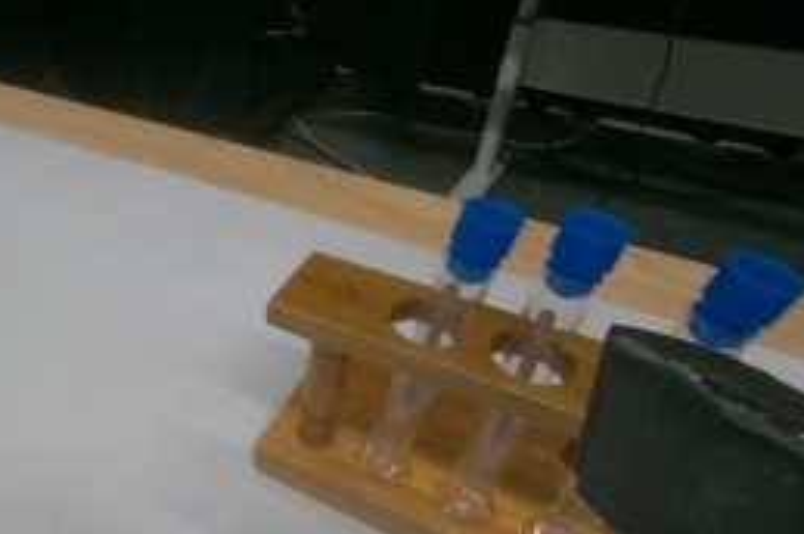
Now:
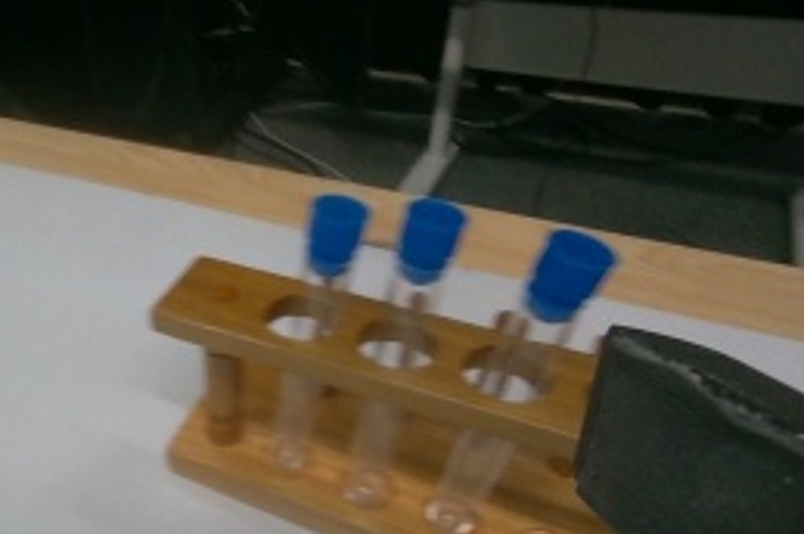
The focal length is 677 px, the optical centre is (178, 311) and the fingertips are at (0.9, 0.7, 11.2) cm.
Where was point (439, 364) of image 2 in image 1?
[574, 381]
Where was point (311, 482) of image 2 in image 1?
[407, 493]
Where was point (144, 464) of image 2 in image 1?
[227, 459]
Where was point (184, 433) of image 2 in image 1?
[271, 431]
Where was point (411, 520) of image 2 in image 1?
out of view
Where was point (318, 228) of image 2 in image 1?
[462, 230]
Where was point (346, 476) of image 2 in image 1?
[443, 489]
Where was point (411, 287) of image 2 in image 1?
[553, 300]
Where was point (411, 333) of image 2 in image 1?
[544, 348]
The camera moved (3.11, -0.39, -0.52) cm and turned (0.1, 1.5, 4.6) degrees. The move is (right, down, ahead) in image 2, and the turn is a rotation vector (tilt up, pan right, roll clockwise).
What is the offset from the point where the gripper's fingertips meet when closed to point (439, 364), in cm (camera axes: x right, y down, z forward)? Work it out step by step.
In image 1: (574, 381)
Lens distortion: small
With the camera's turn undone = (574, 381) rotated by (-0.1, -1.5, -4.6) degrees = (555, 350)
Parallax in x = 555 − 439 = 116 px
Pixels from centre = 555 − 178 = 377 px
Depth = (focal length × move right − pixels from centre × move ahead) / parallax = (677 × 3.11 − 377 × (-0.52)) / 116 = (2105.47 − (-196.04)) / 116 = 2301.51 / 116 = 19.8 cm
Right of the camera = (x − centre x) × depth / focal length = (439 − 178) × 19.8 / 677 = 7.6 cm
Down from the camera = (y − centre y) × depth / focal length = (364 − 311) × 19.8 / 677 = 1.6 cm
From the fingertips = (right, down, depth) − fingertips = (7.6, 1.6, 19.8) − (0.9, 0.7, 11.2) = (6.7, 0.9, 8.6) cm
Is that point where the fingertips would close? no
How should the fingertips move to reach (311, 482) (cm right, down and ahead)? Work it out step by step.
In image 1: (407, 493)
Lens distortion: small
With the camera's turn undone = (407, 493) rotated by (-0.1, -1.5, -4.6) degrees = (401, 475)
Parallax in x = 401 − 311 = 90 px
Pixels from centre = 401 − 178 = 223 px
Depth = (focal length × move right − pixels from centre × move ahead) / parallax = (677 × 3.11 − 223 × (-0.52)) / 90 = (2105.47 − (-115.96)) / 90 = 2221.43 / 90 = 24.7 cm
Right of the camera = (x − centre x) × depth / focal length = (311 − 178) × 24.7 / 677 = 4.9 cm
Down from the camera = (y − centre y) × depth / focal length = (482 − 311) × 24.7 / 677 = 6.2 cm
From the fingertips = (right, down, depth) − fingertips = (4.9, 6.2, 24.7) − (0.9, 0.7, 11.2) = (4.0, 5.5, 13.5) cm
Is that point where the fingertips would close? no
